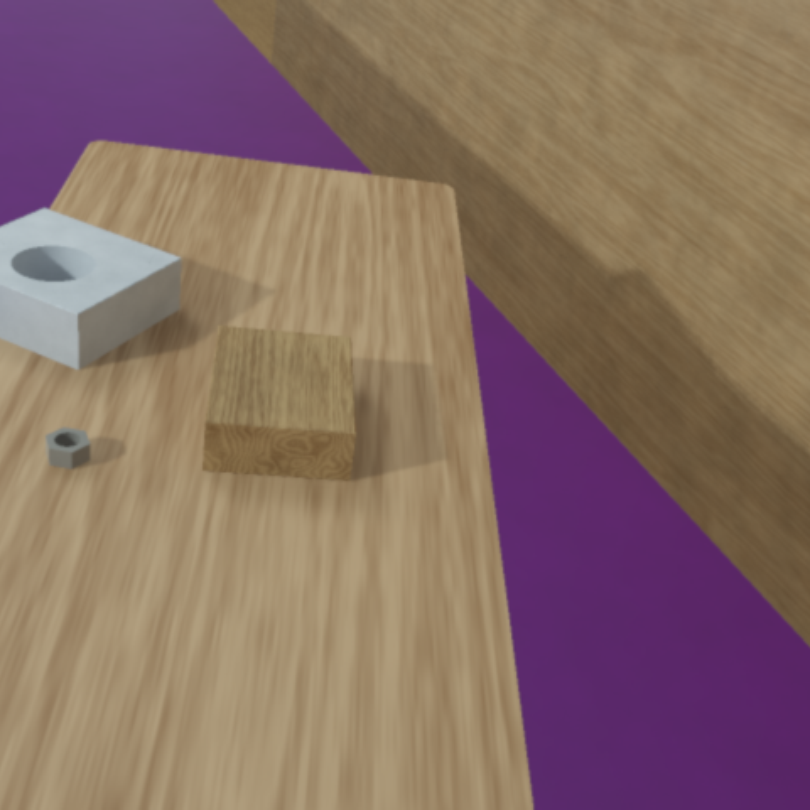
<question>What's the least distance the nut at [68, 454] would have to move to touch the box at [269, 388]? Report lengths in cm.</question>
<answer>Around 5.4 centimeters.</answer>
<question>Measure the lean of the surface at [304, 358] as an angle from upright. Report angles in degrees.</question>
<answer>Around 90°.</answer>
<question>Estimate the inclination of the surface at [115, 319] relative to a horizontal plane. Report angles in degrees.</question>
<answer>Around 90°.</answer>
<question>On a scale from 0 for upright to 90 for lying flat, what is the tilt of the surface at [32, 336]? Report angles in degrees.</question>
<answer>Around 0°.</answer>
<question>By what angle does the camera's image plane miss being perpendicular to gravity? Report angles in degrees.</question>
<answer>Around 58°.</answer>
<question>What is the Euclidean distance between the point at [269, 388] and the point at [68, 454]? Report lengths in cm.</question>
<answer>Around 10.3 centimeters.</answer>
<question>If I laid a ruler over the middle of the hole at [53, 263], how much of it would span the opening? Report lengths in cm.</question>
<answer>Around 4.6 centimeters.</answer>
